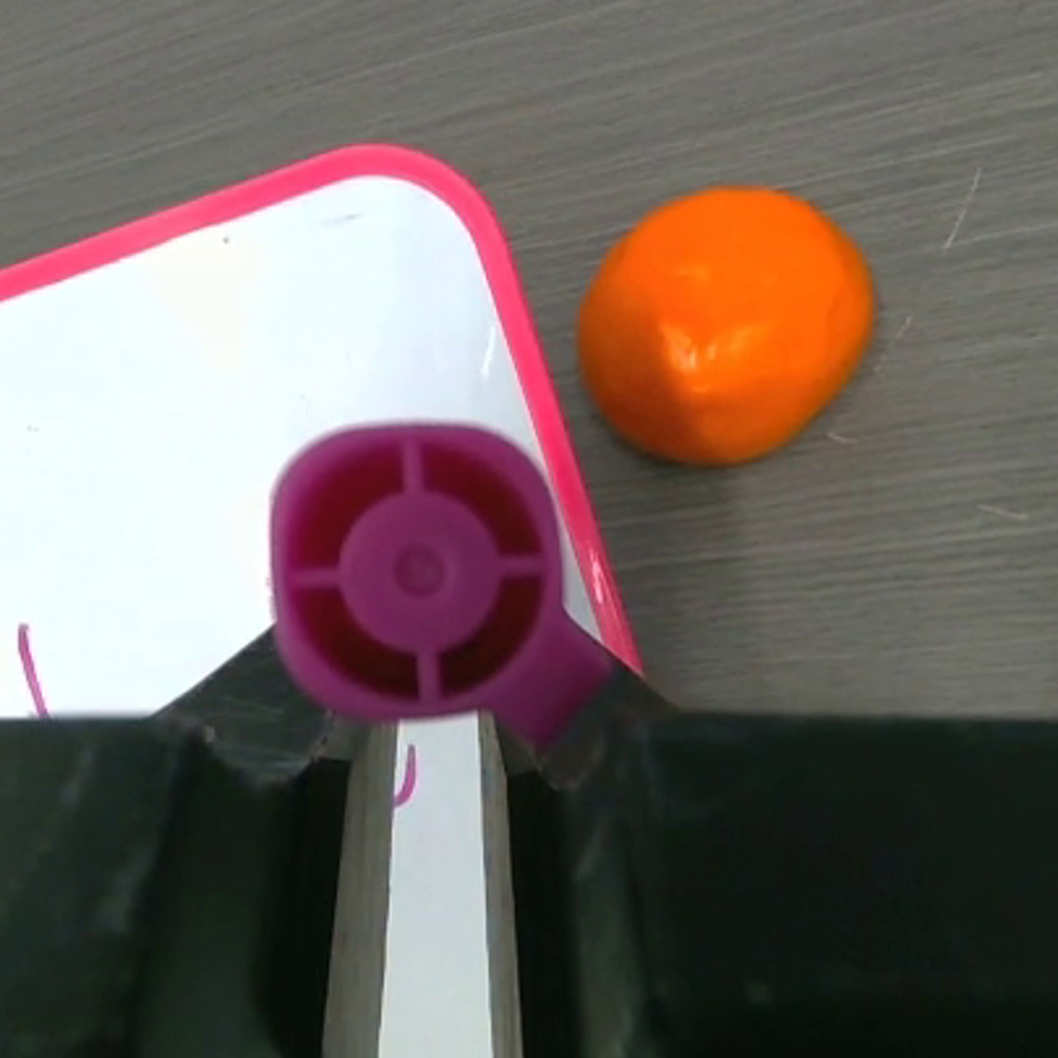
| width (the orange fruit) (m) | 0.081 |
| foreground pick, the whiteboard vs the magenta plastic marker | magenta plastic marker |
